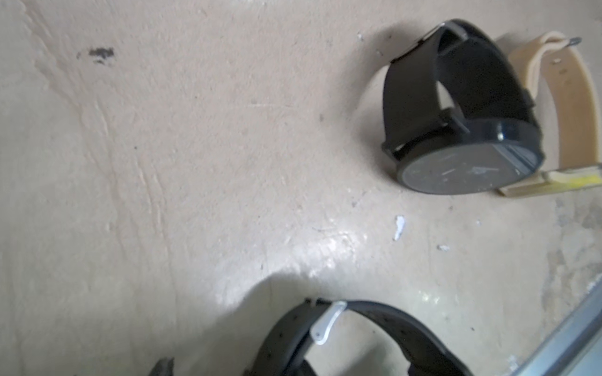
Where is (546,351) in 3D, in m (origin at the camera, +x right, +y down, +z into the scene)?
(0.106, 0.069, 0.166)

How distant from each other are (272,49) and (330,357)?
0.10 metres

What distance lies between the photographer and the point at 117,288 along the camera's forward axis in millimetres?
83

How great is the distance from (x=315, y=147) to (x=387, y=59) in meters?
0.05

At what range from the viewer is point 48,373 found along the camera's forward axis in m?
0.07

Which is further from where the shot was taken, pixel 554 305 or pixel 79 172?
pixel 554 305

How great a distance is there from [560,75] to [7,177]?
223 millimetres

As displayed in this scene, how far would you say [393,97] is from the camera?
0.396 feet

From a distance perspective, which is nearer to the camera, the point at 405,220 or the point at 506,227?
the point at 405,220

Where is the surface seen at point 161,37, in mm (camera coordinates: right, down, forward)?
(-45, -46, 96)

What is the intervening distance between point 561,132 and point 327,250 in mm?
129

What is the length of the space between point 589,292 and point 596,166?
3.14 inches

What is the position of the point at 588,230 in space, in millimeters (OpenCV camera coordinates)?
(139, 20, 191)

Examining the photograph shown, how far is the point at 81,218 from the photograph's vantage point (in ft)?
0.26

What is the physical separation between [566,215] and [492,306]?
6.5 cm

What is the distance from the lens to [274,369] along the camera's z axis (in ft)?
0.28

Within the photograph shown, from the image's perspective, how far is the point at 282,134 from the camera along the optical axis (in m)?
0.11

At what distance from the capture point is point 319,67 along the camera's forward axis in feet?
0.41

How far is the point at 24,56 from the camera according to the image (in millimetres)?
76

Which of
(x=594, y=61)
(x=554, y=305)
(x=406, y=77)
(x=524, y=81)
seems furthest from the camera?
(x=594, y=61)

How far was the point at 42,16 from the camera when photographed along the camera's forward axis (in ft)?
0.26

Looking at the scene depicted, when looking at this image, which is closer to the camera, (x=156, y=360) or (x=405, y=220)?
(x=156, y=360)

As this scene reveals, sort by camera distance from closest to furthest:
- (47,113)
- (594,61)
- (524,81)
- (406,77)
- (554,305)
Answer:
(47,113)
(406,77)
(524,81)
(554,305)
(594,61)
